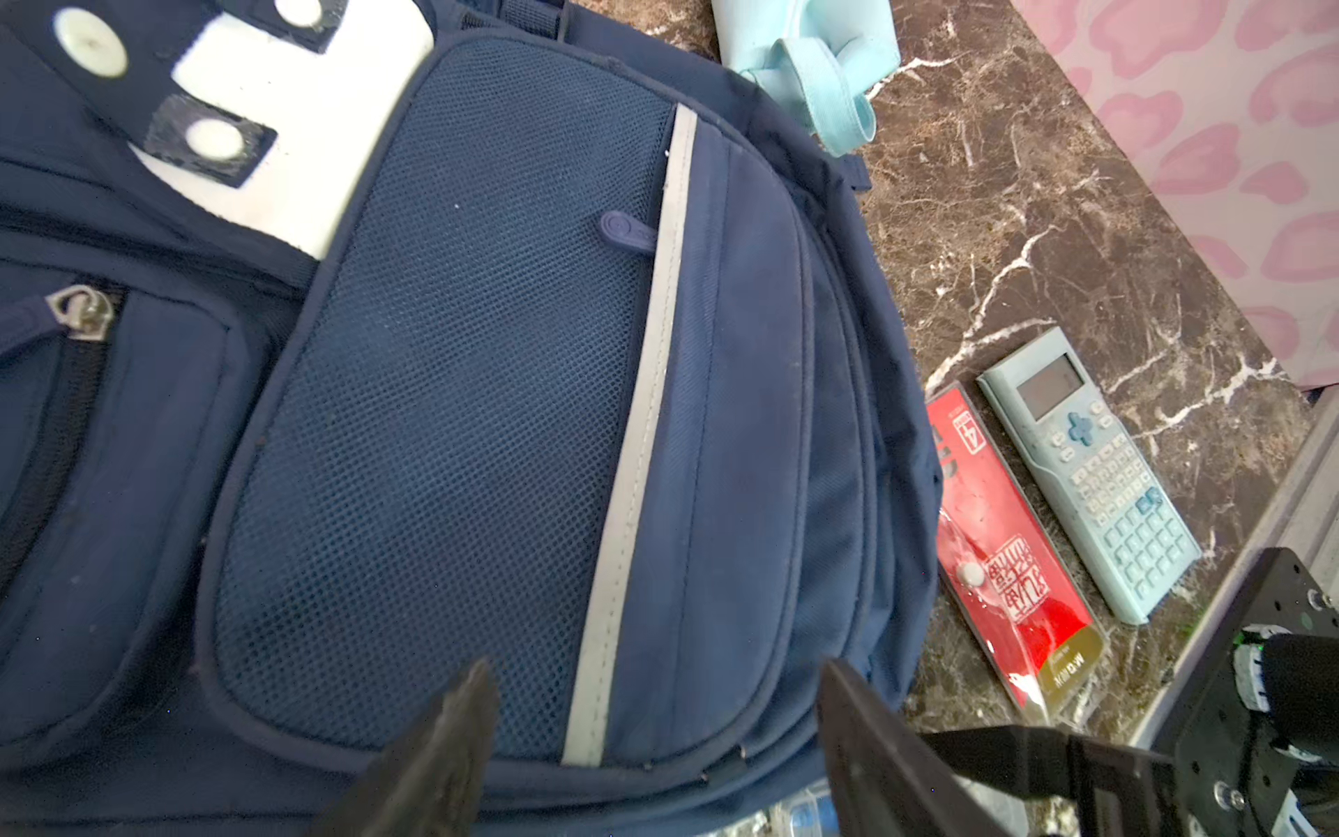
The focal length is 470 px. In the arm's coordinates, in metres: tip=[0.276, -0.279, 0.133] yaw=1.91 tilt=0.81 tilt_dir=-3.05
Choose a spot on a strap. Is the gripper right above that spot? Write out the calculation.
Strap: pixel (588, 716)
Spot straight below the gripper: (627, 671)
Offset right in the image ≈ -0.009 m
Offset up in the image ≈ -0.008 m
Image right, in the arm's axes = (cos(yaw), sin(yaw)) = (cos(1.91), sin(1.91)) = (-0.333, 0.943)
Image up, in the arm's axes = (-sin(yaw), cos(yaw)) = (-0.943, -0.333)
Move = offset right · image right + offset up · image up = -0.009 · (-0.333, 0.943) + (-0.008) · (-0.943, -0.333) = (0.011, -0.006) m
Target = tip + move = (0.276, -0.279) + (0.011, -0.006) = (0.287, -0.285) m
Length of the move = √(0.011² + (-0.006)²) = 0.013 m
Lined up (within 0.02 m)? 0.013 < 0.02, so yes
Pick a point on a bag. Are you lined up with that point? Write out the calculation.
Bag: pixel (583, 463)
Spot straight below the gripper: (627, 671)
Offset right in the image ≈ -0.011 m
Offset up in the image ≈ 0.050 m
Image right, in the arm's axes = (cos(yaw), sin(yaw)) = (cos(1.91), sin(1.91)) = (-0.333, 0.943)
Image up, in the arm's axes = (-sin(yaw), cos(yaw)) = (-0.943, -0.333)
Move = offset right · image right + offset up · image up = -0.011 · (-0.333, 0.943) + 0.050 · (-0.943, -0.333) = (-0.043, -0.027) m
Target = tip + move = (0.276, -0.279) + (-0.043, -0.027) = (0.233, -0.306) m
Length of the move = √((-0.043)² + (-0.027)²) = 0.051 m
Lined up (within 0.02 m)? 0.051 ≥ 0.02, so no
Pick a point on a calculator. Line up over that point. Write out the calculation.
Calculator: pixel (1123, 524)
Spot straight below the gripper: (627, 671)
Offset right in the image ≈ 0.334 m
Offset up in the image ≈ 0.049 m
Image right, in the arm's axes = (cos(yaw), sin(yaw)) = (cos(1.91), sin(1.91)) = (-0.333, 0.943)
Image up, in the arm's axes = (-sin(yaw), cos(yaw)) = (-0.943, -0.333)
Move = offset right · image right + offset up · image up = 0.334 · (-0.333, 0.943) + 0.049 · (-0.943, -0.333) = (-0.157, 0.299) m
Target = tip + move = (0.276, -0.279) + (-0.157, 0.299) = (0.119, 0.020) m
Length of the move = √((-0.157)² + 0.299²) = 0.338 m
Already lined up (within 0.02 m)? 0.338 ≥ 0.02, so no
